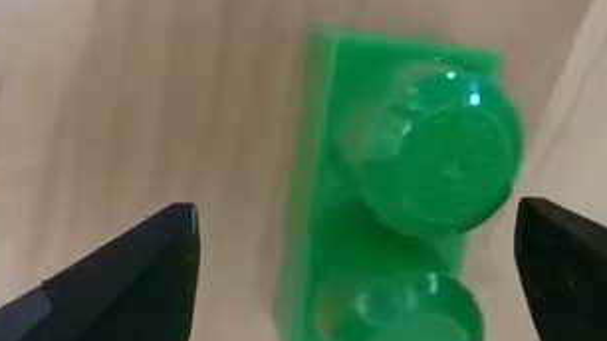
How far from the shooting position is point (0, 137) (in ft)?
0.395

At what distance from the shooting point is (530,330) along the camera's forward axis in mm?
156

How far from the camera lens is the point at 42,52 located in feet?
0.385

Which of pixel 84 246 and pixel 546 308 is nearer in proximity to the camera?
pixel 546 308

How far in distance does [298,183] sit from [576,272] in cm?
5.6

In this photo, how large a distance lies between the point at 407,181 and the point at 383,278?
0.059 ft

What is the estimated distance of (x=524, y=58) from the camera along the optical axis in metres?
0.136

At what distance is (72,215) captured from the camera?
0.418 feet

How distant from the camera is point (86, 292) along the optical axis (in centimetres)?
7.2

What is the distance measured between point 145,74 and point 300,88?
30 mm

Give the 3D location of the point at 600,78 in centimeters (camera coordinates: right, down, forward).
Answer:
(6.5, -2.0, 14.1)

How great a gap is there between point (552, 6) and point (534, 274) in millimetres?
64

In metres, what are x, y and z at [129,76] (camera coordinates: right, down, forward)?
(-0.033, -0.018, 0.122)

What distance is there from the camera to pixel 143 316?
0.080m

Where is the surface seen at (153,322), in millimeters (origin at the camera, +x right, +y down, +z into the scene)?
(-19, 19, 83)

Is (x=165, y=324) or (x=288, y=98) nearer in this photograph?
(x=165, y=324)

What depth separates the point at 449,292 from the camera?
0.104m

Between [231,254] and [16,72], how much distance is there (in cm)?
5.5

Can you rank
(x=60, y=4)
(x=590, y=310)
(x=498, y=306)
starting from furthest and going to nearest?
(x=498, y=306) > (x=60, y=4) > (x=590, y=310)

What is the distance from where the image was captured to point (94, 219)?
0.421 feet

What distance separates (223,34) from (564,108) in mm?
76

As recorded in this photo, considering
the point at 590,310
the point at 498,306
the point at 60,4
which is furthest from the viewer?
the point at 498,306

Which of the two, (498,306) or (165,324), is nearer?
(165,324)
